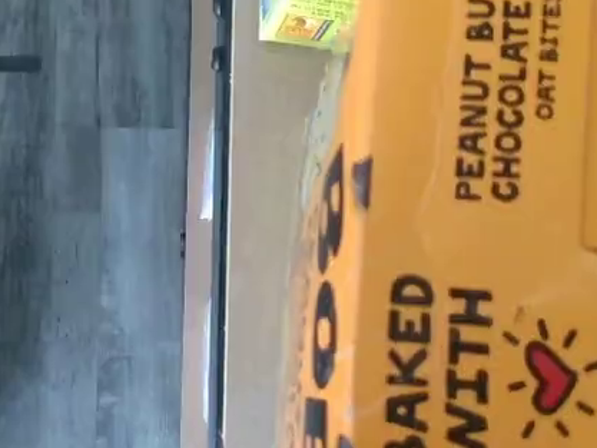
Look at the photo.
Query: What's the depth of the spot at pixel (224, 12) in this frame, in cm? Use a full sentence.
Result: Along the camera's viewing axis, the spot at pixel (224, 12) is 29.9 cm out.
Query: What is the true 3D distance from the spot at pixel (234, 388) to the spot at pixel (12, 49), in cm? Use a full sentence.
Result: The segment joining the spot at pixel (234, 388) and the spot at pixel (12, 49) has a length of 83.3 cm.
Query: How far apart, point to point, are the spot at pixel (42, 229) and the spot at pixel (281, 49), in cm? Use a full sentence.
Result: The spot at pixel (281, 49) lies at a distance from the spot at pixel (42, 229) of about 74.9 cm.
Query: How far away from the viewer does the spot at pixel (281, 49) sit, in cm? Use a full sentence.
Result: The estimated depth of the spot at pixel (281, 49) from the camera is 28.6 cm.
